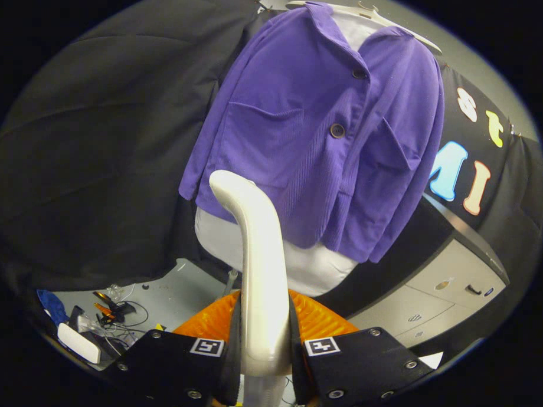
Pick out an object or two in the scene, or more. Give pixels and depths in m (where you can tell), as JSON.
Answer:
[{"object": "upright steamer", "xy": [258, 266]}, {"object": "purple jacket", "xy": [317, 137], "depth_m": 0.232}]

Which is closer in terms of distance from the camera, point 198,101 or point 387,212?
point 387,212

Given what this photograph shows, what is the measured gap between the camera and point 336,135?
0.735ft

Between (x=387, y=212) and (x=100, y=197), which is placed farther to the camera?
(x=100, y=197)

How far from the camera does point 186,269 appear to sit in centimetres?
110.2

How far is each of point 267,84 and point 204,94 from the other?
633 millimetres

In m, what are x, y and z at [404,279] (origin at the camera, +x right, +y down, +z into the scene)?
(0.256, 0.162, 0.276)

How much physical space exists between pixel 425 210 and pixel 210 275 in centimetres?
119.8

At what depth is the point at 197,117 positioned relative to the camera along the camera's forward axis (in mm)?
725

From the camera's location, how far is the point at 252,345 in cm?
7.6

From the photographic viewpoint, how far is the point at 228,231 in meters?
0.305

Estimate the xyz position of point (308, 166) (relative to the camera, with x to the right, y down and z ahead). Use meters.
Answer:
(0.048, -0.056, 0.245)

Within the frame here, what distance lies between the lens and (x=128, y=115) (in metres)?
0.489

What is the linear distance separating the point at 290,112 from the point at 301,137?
0.045 metres

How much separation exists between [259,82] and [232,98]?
5.3cm

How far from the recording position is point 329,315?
0.306 feet

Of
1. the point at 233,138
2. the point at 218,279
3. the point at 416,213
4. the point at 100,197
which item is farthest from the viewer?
the point at 218,279

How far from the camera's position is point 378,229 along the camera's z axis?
258 millimetres
